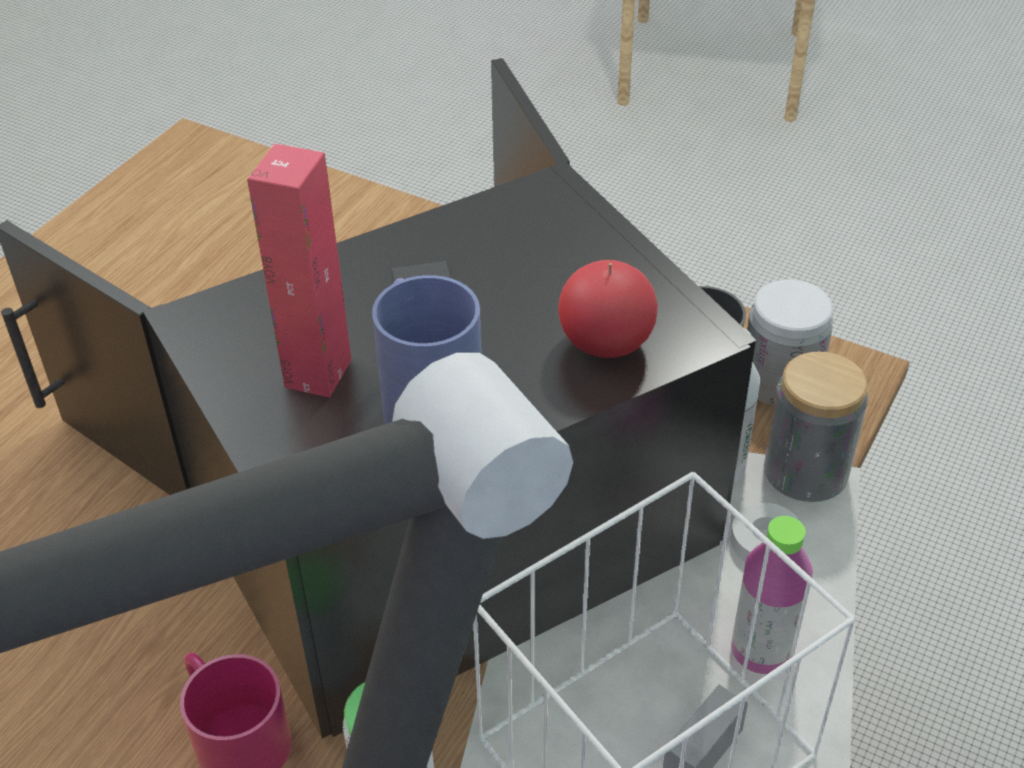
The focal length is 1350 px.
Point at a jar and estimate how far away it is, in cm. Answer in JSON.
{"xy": [815, 426], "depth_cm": 126.8}
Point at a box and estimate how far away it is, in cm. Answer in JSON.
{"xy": [301, 267], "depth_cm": 99.7}
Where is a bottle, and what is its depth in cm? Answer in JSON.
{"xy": [772, 598], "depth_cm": 112.9}
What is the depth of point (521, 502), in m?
0.723
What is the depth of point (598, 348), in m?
1.085
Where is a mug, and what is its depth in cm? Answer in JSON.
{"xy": [235, 709], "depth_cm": 118.2}
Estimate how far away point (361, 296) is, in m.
1.179
